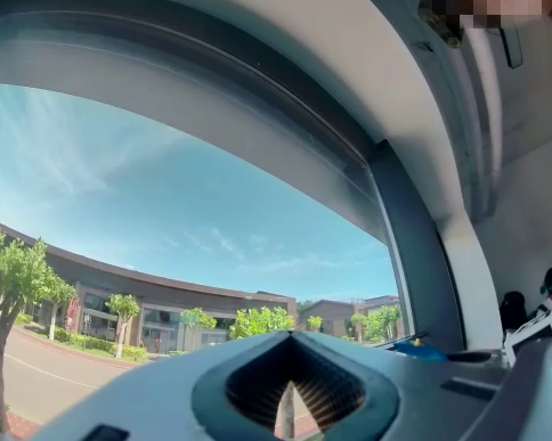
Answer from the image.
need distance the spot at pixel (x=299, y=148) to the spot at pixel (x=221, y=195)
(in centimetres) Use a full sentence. Measured in 3D, the distance from the spot at pixel (x=299, y=148) to the spot at pixel (x=221, y=195) is 37.5 centimeters.
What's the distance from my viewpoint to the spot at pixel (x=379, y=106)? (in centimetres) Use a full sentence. The estimated depth of the spot at pixel (x=379, y=106) from the camera is 51.0 centimeters.
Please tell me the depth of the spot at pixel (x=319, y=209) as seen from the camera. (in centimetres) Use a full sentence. Measured from the camera, the spot at pixel (x=319, y=209) is 60.6 centimeters away.
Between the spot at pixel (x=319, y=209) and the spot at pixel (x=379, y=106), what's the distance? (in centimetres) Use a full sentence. The direct distance between the spot at pixel (x=319, y=209) and the spot at pixel (x=379, y=106) works out to 43.6 centimeters.
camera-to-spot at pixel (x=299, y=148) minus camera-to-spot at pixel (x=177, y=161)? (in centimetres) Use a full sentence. The depth of the spot at pixel (x=299, y=148) exceeds that of the spot at pixel (x=177, y=161) by 19.0 centimeters.
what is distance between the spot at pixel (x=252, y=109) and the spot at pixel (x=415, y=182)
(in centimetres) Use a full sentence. The segment joining the spot at pixel (x=252, y=109) and the spot at pixel (x=415, y=182) has a length of 85.7 centimeters.
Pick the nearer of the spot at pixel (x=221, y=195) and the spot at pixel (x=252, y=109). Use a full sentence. Between the spot at pixel (x=221, y=195) and the spot at pixel (x=252, y=109), the one closer to the camera is the spot at pixel (x=221, y=195).
